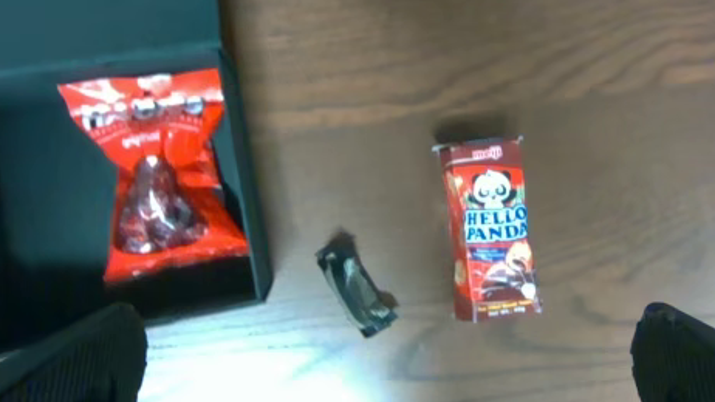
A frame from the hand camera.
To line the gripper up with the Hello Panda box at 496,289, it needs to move 8.4 centimeters right.
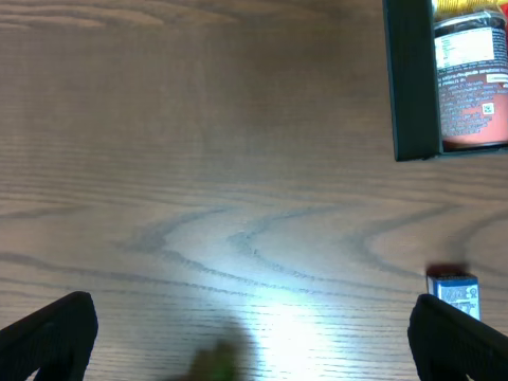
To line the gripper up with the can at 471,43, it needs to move 17.0 centimeters right.
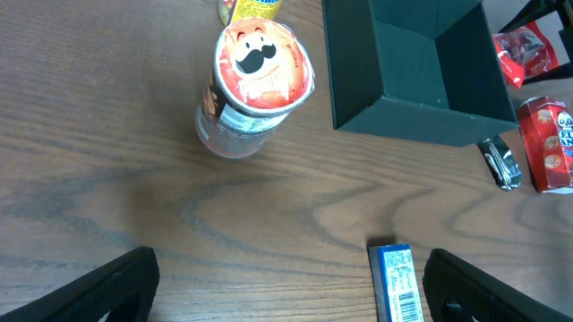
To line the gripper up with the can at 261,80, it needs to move 1.7 centimeters left.
